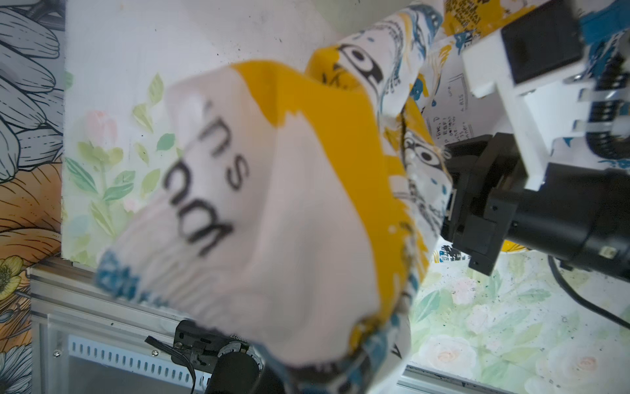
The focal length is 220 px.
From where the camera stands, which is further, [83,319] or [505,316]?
[83,319]

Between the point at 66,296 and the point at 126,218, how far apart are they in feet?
0.522

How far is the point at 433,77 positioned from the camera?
234 mm

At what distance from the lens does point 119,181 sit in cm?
27.6

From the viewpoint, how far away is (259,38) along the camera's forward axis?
233 mm

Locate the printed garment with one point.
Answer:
[273, 222]

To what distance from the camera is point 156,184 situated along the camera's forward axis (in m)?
0.275

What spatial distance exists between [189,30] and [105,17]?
9.1cm

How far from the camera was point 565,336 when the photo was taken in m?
0.306

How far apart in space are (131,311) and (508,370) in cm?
55.4

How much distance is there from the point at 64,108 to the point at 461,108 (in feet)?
1.486

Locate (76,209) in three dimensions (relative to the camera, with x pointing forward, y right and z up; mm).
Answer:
(288, -300, -24)

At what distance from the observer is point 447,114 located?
0.795ft

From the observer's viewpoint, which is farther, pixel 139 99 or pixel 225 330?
pixel 139 99

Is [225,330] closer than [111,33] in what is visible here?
Yes

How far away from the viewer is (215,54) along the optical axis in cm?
23.8

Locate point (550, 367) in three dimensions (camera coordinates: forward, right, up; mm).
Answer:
(320, 351, -239)

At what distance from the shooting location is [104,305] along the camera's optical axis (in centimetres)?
31.9
